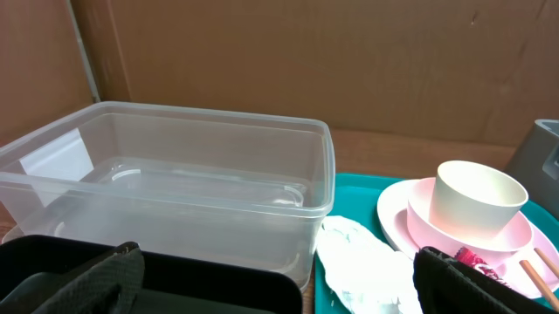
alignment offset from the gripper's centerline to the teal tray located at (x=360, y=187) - Right 11.8 centimetres; down 15.3 centimetres
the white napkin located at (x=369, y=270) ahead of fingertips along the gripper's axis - 12.0 centimetres
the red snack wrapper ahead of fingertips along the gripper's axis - 11.8 centimetres
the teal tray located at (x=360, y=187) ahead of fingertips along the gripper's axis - 28.7 centimetres
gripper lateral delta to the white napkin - Right 8.4 centimetres
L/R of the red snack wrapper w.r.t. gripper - Right
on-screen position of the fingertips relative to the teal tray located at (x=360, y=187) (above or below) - Below
